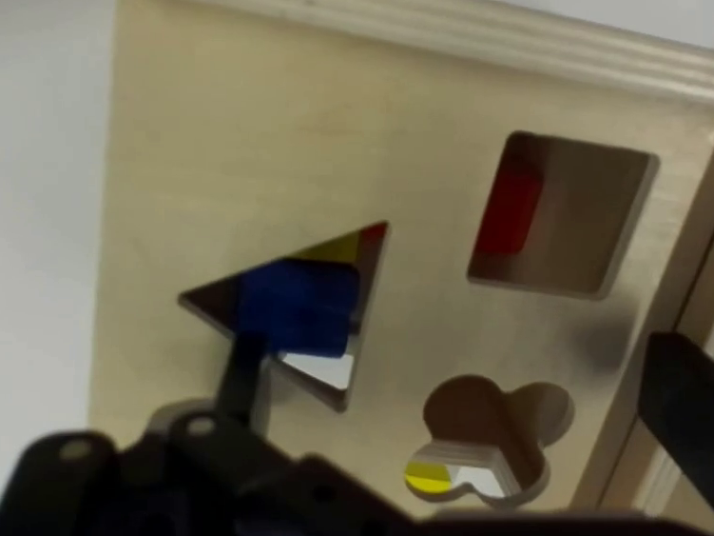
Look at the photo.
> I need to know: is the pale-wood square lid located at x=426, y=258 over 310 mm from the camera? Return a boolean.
false
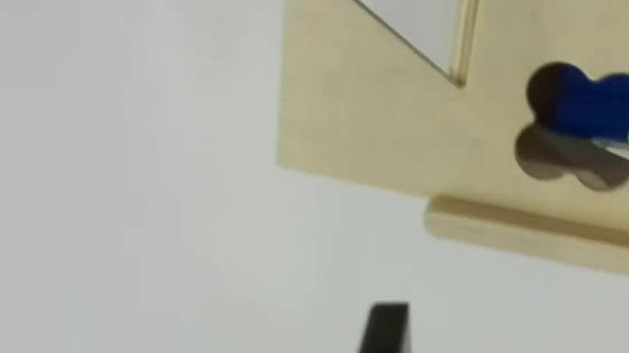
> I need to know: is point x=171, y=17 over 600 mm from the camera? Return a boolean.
false
